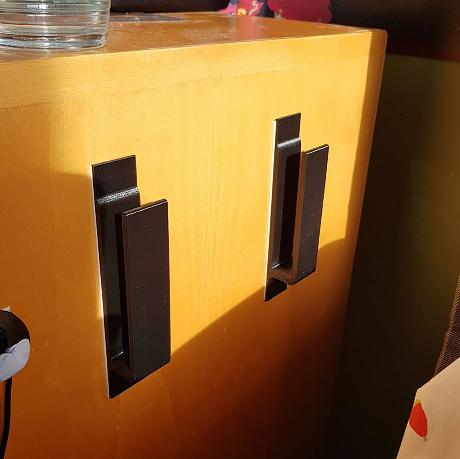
Can you see whether the spot at pixel <253, 235> or the spot at pixel <127, 118> is farther from the camera?

the spot at pixel <253, 235>

Does the dark brown object seen at <131, 275> lie beyond 240 millimeters of the camera? True or false?

true

Estimate how far from the lens the spot at pixel <180, 110> is. Roughly is fine.

463 millimeters

